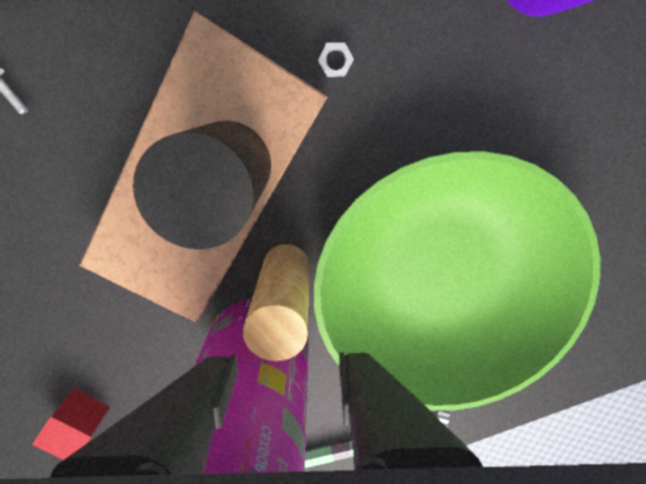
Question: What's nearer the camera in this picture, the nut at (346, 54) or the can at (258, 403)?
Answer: can

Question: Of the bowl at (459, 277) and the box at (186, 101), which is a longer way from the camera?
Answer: bowl

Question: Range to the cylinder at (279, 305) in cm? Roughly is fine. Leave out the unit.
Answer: 15

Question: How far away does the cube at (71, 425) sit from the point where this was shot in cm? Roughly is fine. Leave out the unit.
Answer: 22

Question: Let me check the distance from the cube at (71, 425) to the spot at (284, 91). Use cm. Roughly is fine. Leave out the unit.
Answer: 20

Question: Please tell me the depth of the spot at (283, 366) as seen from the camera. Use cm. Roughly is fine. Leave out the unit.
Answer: 17

